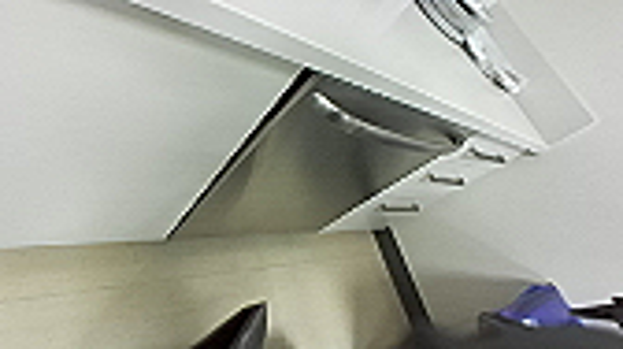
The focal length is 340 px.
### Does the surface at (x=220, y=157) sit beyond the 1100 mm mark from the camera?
No.

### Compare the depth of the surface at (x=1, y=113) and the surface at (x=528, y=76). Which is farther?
The surface at (x=528, y=76) is farther.

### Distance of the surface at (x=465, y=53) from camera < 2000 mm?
Yes.

